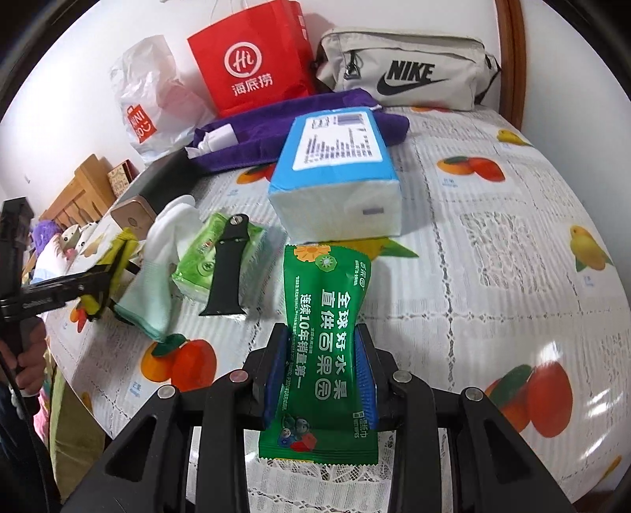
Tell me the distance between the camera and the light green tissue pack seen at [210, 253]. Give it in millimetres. 172
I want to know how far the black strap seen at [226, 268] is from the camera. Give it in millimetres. 161
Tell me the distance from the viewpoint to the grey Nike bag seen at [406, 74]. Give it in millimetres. 316
